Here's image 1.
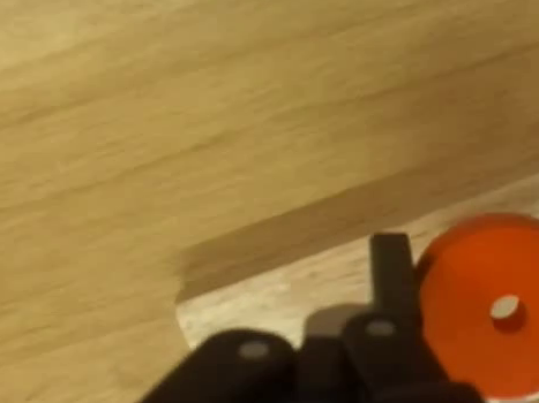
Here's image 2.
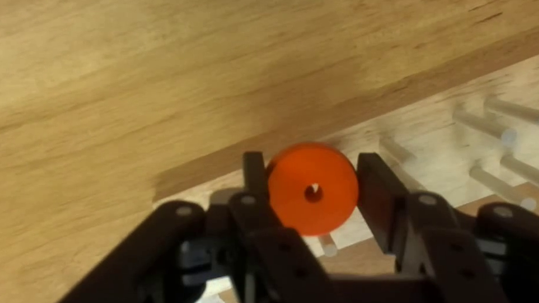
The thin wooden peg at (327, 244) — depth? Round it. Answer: The picture puts the thin wooden peg at (327, 244) at a depth of 7 inches.
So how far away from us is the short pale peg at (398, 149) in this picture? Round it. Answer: Looking through the camera, the short pale peg at (398, 149) is about 7 inches away.
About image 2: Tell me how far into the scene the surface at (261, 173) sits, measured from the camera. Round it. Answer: The distance between the lens and the surface at (261, 173) is 6 inches.
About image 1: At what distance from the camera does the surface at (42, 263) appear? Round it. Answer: From the lens, the surface at (42, 263) is about 9 inches away.
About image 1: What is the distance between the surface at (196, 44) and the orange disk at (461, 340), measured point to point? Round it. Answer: The estimated distance from the orange disk at (461, 340) to the surface at (196, 44) is 4 inches.
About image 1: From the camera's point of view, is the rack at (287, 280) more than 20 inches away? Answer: nope
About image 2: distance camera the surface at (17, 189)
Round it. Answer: The surface at (17, 189) appears at a camera distance of 8 inches.
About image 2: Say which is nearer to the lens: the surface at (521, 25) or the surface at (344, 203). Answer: Between the surface at (521, 25) and the surface at (344, 203), the one more in the foreground is the surface at (344, 203).
